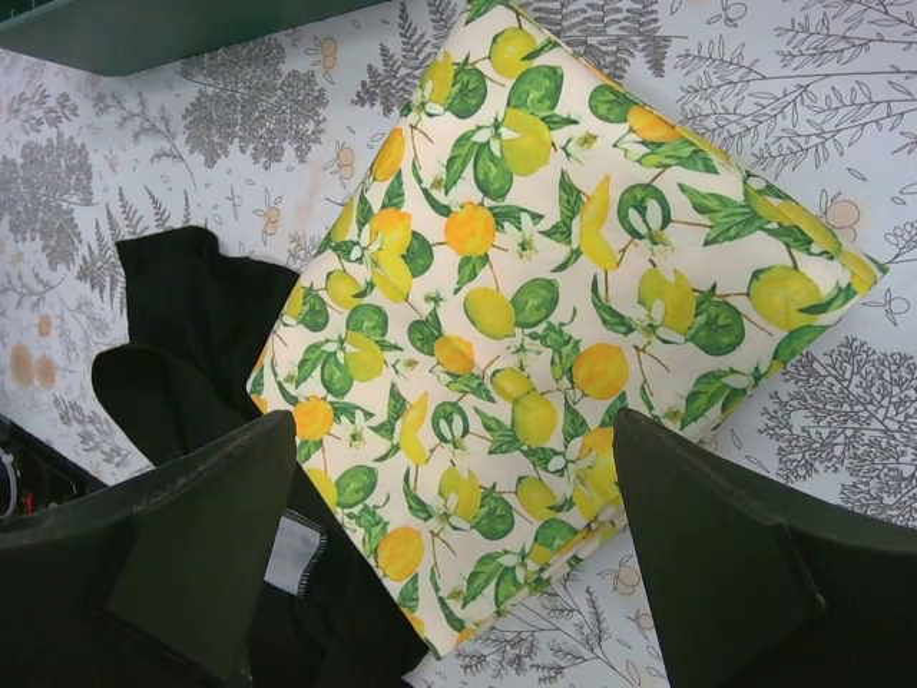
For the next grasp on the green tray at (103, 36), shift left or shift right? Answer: left
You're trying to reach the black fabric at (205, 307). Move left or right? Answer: left
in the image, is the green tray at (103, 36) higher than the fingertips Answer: yes
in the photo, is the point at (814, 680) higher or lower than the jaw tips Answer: lower
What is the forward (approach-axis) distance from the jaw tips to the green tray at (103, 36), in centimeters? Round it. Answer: 25
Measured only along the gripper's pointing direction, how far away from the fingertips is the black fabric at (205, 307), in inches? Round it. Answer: 6
